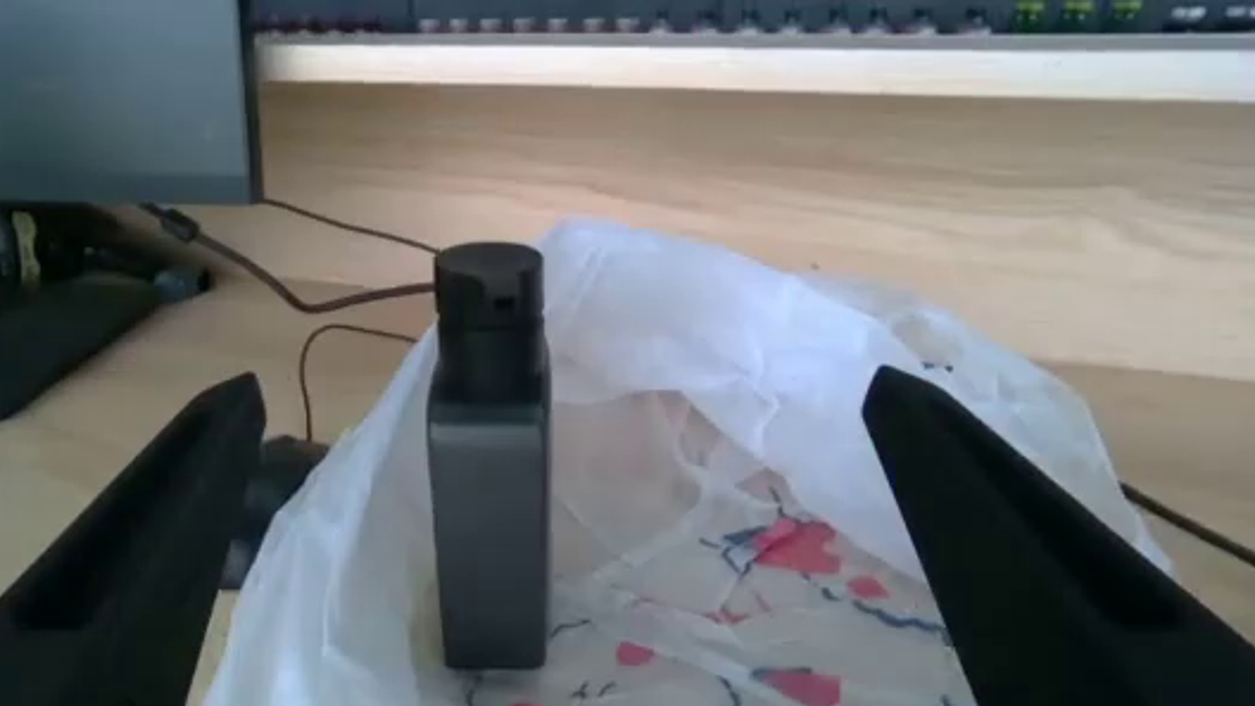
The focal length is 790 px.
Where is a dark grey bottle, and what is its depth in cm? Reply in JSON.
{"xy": [488, 488], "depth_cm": 23.3}
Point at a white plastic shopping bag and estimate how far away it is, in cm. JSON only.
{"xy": [778, 381], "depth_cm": 35.9}
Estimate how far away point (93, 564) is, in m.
0.084
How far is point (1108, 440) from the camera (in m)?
0.405
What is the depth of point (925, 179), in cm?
46.3
